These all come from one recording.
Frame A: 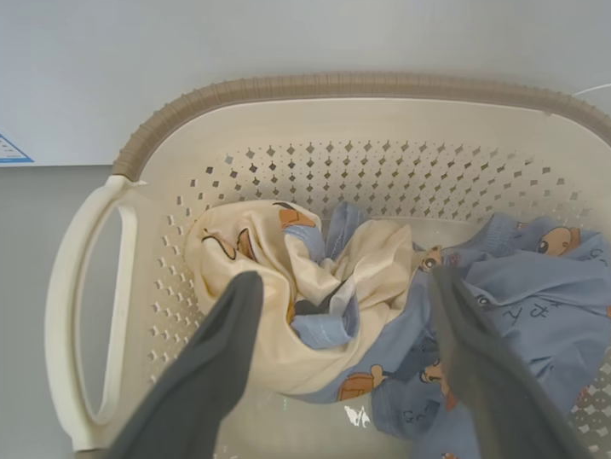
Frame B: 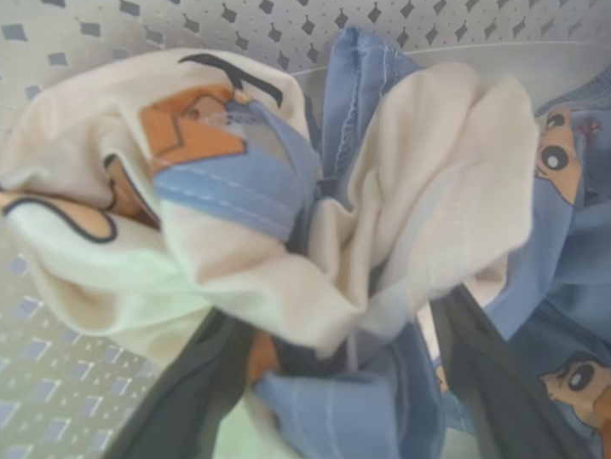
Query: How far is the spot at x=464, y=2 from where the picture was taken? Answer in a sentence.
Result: It's about 11.2 centimeters away.
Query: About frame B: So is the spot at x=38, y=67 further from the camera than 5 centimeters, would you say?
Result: Yes
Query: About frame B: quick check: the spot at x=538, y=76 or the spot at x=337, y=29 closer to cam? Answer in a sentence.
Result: The spot at x=337, y=29 is closer.
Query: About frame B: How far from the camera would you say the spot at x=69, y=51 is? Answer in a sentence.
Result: The depth is 10.3 centimeters.
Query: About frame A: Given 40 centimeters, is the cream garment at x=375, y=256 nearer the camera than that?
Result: Yes
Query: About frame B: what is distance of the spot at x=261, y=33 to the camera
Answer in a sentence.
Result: The spot at x=261, y=33 sits about 11.7 centimeters away.
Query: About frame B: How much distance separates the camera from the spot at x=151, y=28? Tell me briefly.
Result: 10.6 centimeters or so.
